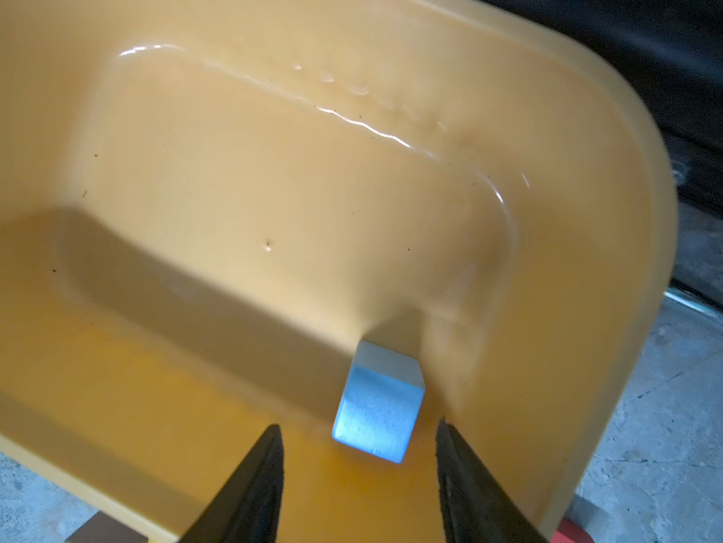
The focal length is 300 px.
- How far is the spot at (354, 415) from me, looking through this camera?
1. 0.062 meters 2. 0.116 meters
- 2
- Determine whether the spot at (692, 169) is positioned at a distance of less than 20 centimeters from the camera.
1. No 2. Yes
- 2
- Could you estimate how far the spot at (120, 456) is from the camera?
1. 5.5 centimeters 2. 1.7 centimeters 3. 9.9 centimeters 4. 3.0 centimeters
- 3
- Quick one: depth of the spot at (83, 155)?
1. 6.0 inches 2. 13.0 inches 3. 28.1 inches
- 1
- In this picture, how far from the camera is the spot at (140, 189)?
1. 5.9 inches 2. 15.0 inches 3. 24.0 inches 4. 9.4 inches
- 1
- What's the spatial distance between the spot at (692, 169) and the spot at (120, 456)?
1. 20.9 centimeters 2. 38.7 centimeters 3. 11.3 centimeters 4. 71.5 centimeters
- 1
